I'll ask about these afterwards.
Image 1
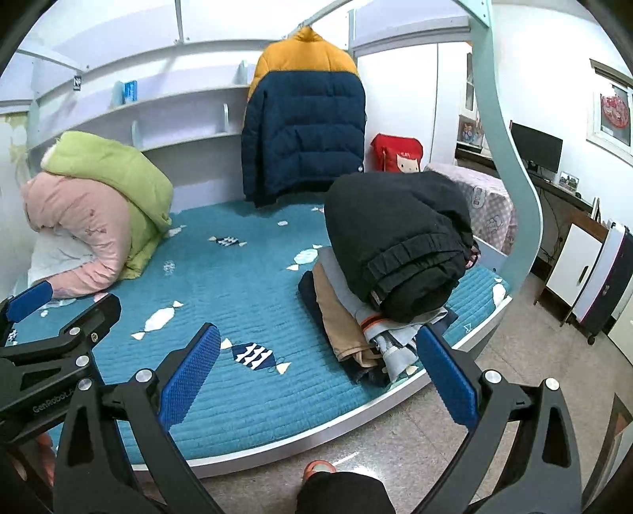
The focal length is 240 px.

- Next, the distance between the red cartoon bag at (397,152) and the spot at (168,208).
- about 145.2 cm
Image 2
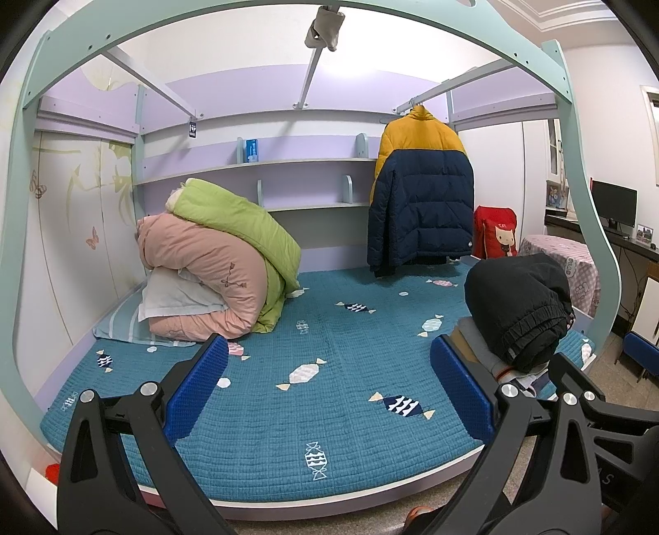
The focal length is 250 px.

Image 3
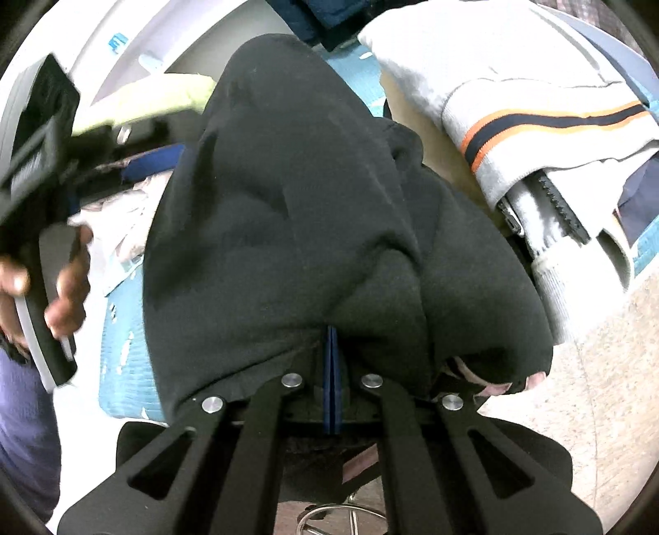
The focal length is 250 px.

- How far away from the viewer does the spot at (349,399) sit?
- about 7.7 cm
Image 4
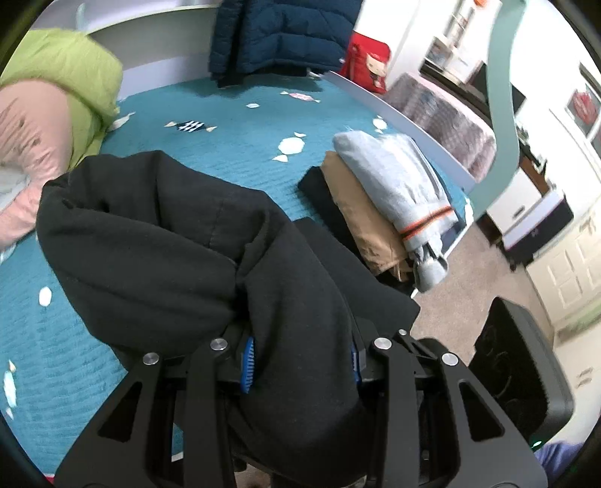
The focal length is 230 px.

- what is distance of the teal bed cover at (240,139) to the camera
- about 60.7 cm
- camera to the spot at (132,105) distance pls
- about 62.0 cm
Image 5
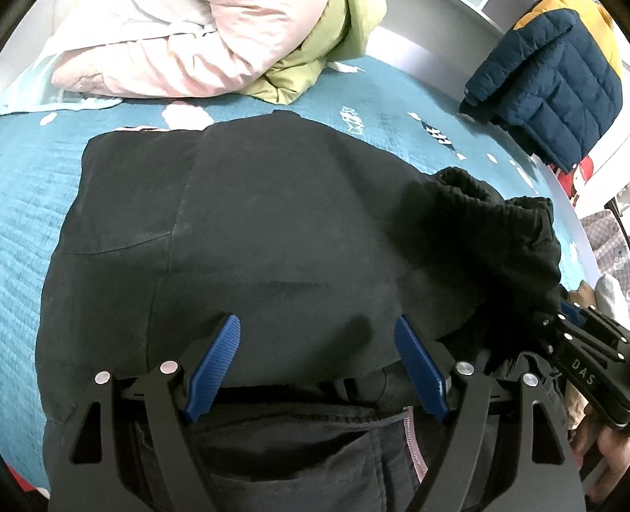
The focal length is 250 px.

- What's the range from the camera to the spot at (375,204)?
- about 16.2 cm
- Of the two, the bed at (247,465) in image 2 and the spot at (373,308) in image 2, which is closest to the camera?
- the bed at (247,465) in image 2
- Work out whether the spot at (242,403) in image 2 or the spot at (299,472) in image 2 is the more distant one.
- the spot at (242,403) in image 2
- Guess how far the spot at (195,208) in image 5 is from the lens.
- about 12.9 cm
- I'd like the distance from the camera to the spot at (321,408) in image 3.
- about 7.4 cm
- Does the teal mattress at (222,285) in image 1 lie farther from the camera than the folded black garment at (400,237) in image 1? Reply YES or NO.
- YES
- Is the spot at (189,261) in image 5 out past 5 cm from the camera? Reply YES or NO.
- YES
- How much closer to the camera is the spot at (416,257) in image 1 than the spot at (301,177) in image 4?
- 20.6 cm
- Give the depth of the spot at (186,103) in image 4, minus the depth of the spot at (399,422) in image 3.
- 61.0 cm
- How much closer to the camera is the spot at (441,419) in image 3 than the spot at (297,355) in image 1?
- 44.8 cm
